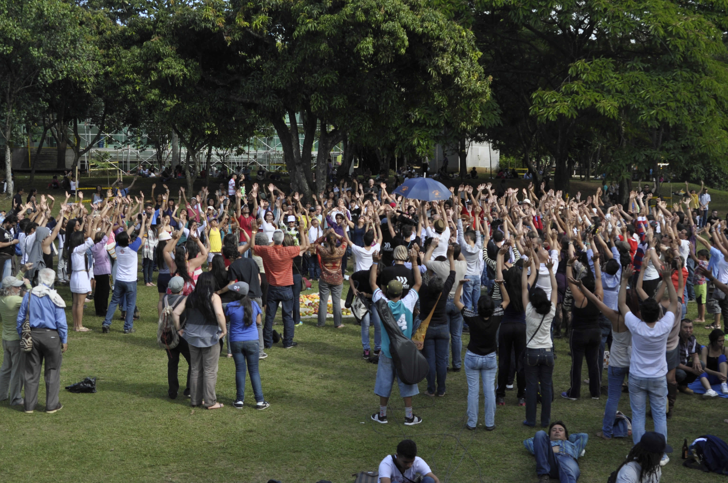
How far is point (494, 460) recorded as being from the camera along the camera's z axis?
6.45 meters

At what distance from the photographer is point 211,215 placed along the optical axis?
594 inches

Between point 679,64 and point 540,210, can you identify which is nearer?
point 540,210

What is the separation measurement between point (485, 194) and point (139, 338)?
13198 millimetres

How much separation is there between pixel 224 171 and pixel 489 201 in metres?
30.1

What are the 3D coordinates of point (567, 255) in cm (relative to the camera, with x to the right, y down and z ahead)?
(299, 20, 996)

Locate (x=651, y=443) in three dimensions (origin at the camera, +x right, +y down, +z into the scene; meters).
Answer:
(2.17, 1.53, 5.14)

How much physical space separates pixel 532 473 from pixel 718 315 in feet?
22.0

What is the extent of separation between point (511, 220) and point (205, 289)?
7.74 m

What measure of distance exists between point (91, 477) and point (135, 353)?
12.9 ft

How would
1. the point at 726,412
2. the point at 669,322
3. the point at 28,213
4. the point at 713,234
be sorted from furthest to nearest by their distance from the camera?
1. the point at 28,213
2. the point at 713,234
3. the point at 726,412
4. the point at 669,322

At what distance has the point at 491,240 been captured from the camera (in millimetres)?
12344

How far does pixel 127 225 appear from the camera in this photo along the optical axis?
64.7ft

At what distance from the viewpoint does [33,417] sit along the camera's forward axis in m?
7.32

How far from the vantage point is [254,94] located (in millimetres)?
24172

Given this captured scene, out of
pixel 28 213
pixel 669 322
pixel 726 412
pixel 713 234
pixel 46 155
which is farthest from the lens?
pixel 46 155

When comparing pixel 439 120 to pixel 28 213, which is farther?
pixel 439 120

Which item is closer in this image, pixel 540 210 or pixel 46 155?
pixel 540 210

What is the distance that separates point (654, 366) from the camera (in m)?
6.24

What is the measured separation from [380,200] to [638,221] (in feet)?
32.2

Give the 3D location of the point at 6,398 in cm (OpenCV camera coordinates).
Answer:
(-413, 181, 785)

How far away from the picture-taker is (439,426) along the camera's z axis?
23.8 feet

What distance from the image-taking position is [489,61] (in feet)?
96.8
